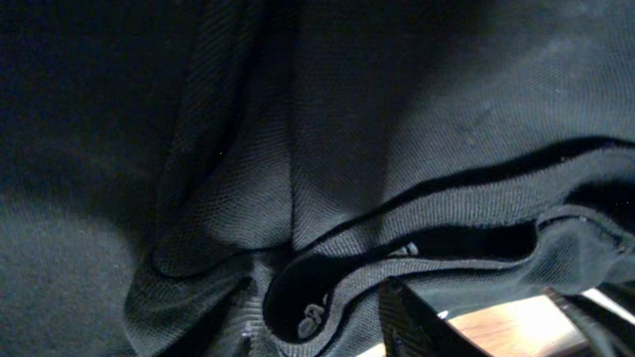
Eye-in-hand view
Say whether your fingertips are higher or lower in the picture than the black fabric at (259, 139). Lower
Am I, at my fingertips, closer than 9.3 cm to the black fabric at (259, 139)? Yes
